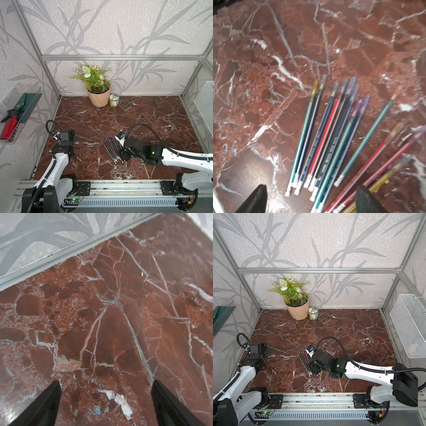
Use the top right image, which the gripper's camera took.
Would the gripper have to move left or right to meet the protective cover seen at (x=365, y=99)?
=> Right, that's it.
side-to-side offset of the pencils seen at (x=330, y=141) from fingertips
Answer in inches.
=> Roughly 1.3 in right for the pencils seen at (x=330, y=141).
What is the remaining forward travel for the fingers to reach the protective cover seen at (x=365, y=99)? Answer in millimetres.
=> Close to 174 mm.
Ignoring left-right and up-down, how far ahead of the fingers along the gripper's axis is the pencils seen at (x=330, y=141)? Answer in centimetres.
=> Around 12.7 cm forward.
